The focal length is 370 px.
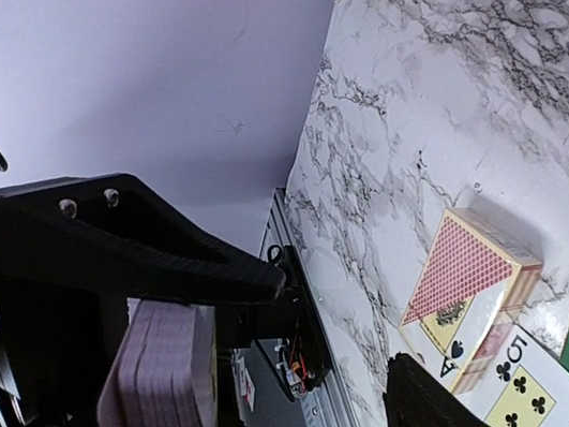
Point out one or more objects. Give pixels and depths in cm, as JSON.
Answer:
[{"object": "red-and-tan cardboard card box", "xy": [469, 280], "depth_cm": 17.6}]

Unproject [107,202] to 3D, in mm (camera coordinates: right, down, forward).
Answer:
(-57, -3, 110)

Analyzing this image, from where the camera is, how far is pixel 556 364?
0.132m

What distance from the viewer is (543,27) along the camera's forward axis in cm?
14.2

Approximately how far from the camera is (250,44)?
1.490ft

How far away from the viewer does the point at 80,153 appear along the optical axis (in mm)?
497

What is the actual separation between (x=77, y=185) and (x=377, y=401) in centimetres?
28.1

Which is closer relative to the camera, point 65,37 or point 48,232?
point 48,232

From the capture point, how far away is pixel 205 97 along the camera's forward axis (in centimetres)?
48.8

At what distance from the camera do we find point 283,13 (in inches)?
17.07

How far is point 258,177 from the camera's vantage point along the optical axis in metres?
0.593

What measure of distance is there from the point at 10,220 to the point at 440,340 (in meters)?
0.210

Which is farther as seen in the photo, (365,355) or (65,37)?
(65,37)

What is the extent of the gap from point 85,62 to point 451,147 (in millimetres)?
451

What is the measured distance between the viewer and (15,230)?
7.8cm

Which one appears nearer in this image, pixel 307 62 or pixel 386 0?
pixel 386 0

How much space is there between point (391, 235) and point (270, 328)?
21.1cm

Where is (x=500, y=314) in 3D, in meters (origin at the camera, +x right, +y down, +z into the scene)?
(0.107, 0.051, 0.157)
